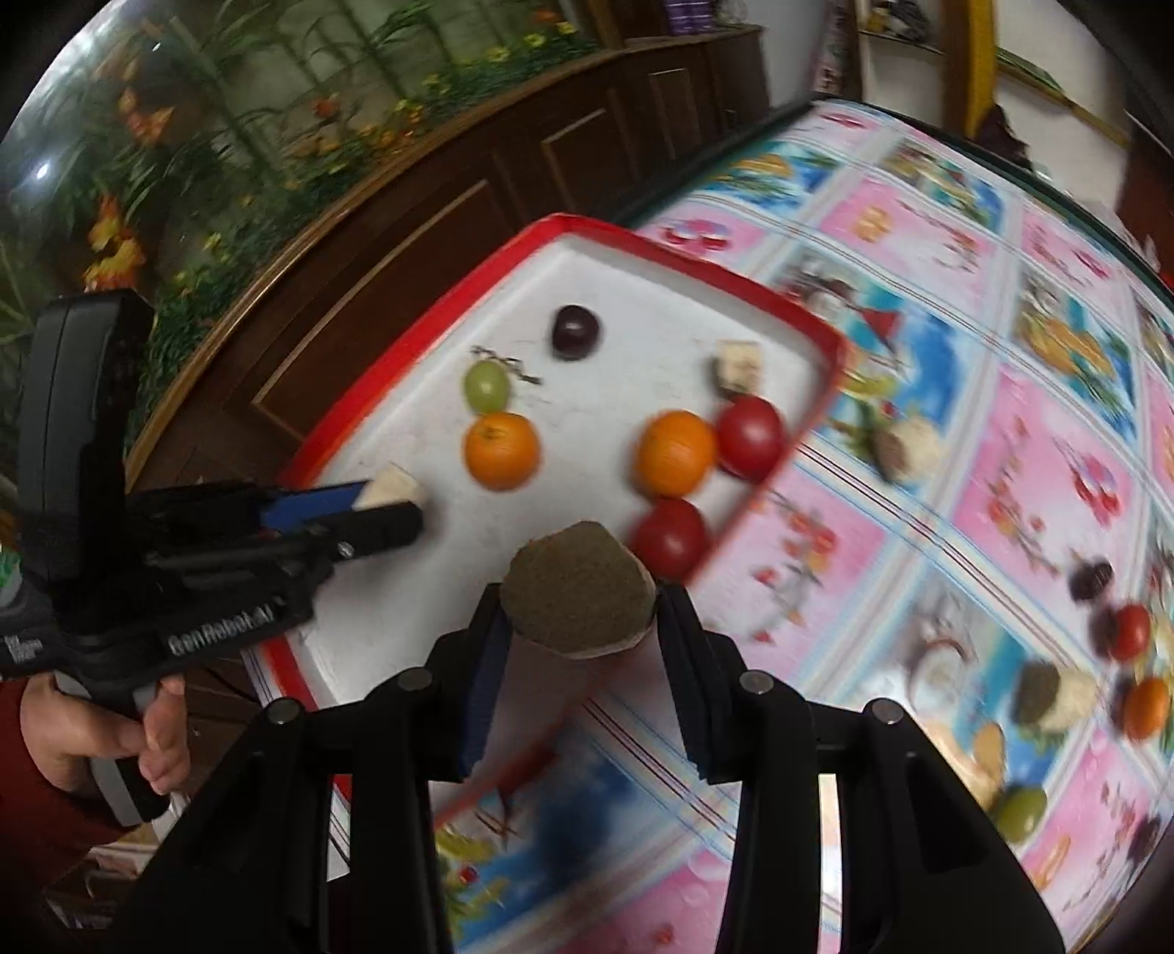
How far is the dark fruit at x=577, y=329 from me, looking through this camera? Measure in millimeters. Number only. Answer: 210
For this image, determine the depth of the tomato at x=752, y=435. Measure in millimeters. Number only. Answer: 163
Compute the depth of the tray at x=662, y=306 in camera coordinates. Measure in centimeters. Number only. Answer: 23.1
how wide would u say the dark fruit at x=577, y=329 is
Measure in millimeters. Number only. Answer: 23
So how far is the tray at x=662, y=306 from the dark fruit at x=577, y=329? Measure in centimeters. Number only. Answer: 5.5
